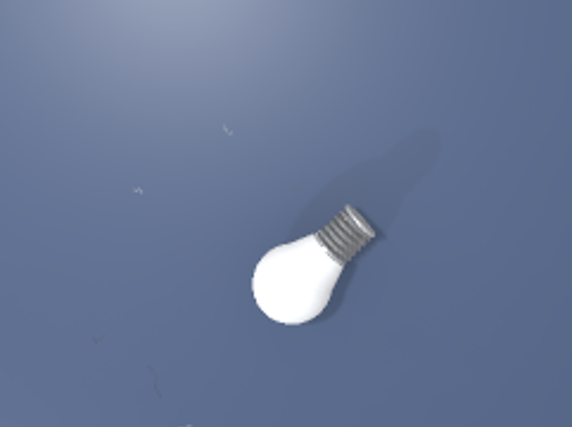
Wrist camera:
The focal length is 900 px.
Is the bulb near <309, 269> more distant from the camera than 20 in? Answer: no
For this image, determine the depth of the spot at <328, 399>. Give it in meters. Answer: 0.305 m
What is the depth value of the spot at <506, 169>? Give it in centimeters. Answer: 28.7 cm
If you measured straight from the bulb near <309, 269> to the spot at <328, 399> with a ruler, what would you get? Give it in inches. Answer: 2.2 in
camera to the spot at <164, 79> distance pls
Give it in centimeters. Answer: 29.0 cm
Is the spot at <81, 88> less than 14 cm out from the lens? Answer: no
